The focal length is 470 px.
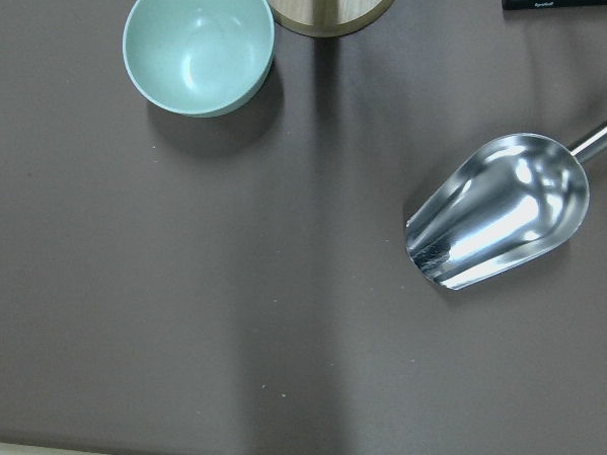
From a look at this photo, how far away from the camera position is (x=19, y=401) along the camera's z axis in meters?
0.451

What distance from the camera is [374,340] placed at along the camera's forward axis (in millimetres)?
416

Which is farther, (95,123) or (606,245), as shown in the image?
(95,123)

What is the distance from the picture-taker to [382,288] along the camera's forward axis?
42.0 cm

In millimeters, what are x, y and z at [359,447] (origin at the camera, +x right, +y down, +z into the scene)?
(49, 192, 409)

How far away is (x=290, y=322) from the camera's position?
42.7 cm

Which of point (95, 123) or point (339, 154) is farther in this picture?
point (95, 123)

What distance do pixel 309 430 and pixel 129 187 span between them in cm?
28.4

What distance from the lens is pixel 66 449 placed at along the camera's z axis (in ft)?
1.443

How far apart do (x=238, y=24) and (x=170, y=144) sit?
13.2 centimetres

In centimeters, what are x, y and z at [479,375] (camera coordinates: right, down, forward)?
(15.2, 12.8, 40.2)

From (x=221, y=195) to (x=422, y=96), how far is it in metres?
0.209

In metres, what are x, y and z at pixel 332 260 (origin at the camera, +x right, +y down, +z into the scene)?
(0.027, 0.031, 0.428)

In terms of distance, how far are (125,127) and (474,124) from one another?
0.335 meters

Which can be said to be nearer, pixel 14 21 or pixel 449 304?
pixel 449 304

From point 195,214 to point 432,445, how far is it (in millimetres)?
297

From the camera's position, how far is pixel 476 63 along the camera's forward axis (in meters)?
0.430

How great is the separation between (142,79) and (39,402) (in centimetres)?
31.9

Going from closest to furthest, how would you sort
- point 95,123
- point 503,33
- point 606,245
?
1. point 606,245
2. point 503,33
3. point 95,123

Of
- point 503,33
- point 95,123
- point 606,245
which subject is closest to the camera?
point 606,245

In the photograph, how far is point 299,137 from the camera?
0.444 meters

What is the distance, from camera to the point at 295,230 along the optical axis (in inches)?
17.14

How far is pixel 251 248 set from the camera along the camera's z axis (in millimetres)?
439
